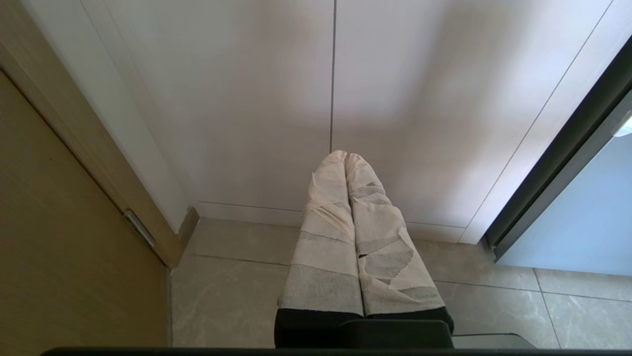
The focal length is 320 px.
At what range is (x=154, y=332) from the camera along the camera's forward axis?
0.85 m

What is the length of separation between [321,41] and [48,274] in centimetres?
61.9

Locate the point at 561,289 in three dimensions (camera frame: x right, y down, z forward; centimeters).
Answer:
(80.3, 35.0, 103.8)

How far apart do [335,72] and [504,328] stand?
0.89m

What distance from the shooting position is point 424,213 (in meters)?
1.03

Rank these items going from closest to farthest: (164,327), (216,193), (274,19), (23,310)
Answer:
(23,310)
(274,19)
(164,327)
(216,193)

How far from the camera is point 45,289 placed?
20.20 inches

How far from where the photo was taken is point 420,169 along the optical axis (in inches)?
34.88

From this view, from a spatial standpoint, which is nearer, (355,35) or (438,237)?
(355,35)

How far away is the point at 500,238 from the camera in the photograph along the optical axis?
103.6cm

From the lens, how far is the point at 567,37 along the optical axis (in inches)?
23.04

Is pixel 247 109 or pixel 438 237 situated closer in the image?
pixel 247 109

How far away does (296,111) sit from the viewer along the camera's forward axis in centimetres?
78.8

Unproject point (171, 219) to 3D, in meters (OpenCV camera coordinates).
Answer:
(-0.435, 0.124, 1.018)

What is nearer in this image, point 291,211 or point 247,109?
point 247,109

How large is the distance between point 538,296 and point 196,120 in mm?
1158

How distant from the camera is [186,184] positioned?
1.06 meters

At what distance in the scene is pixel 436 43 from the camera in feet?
2.03

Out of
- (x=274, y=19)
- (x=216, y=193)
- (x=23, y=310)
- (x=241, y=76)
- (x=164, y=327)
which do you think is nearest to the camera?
(x=23, y=310)

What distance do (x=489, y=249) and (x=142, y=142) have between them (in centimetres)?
112.5

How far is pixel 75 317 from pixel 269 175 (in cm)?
55.9

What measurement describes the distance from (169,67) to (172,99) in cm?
9.2

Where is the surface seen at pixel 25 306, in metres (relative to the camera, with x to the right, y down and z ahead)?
(-0.405, 0.181, 0.472)
